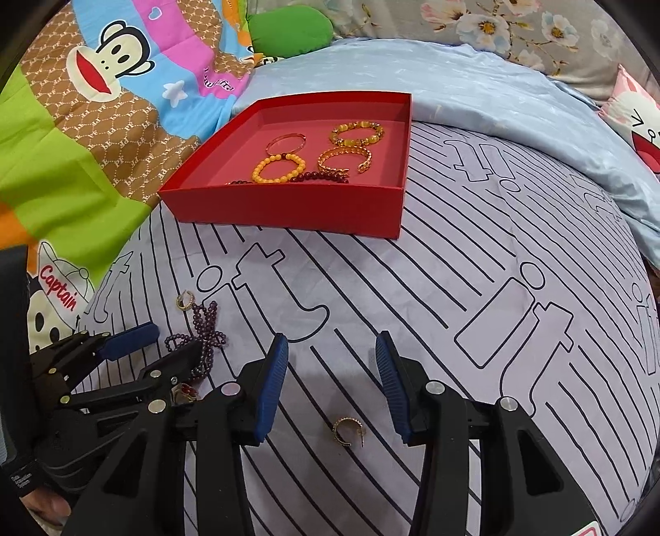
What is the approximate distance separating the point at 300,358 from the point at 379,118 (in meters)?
0.333

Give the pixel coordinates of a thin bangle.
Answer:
(286, 142)

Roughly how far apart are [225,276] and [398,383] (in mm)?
164

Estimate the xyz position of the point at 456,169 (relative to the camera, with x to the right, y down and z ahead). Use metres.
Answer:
(0.137, -0.117, 0.236)

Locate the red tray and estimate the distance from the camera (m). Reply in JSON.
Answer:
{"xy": [289, 206], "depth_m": 0.189}

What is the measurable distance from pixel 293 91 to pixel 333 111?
0.095 m

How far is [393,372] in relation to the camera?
0.092 m

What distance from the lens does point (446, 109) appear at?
271 mm

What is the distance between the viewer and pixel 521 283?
155 mm

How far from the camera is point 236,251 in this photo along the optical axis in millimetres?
210

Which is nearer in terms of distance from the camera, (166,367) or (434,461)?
(434,461)

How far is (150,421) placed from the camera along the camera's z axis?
0.054 metres

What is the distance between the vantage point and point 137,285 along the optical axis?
0.209m

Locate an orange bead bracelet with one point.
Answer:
(279, 167)

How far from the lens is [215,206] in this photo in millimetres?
210

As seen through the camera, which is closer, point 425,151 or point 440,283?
point 440,283

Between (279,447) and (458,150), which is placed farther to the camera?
(458,150)

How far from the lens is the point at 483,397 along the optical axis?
12.1 cm

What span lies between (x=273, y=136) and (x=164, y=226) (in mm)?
199

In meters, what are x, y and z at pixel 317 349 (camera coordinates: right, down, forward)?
(-0.009, 0.045, 0.156)
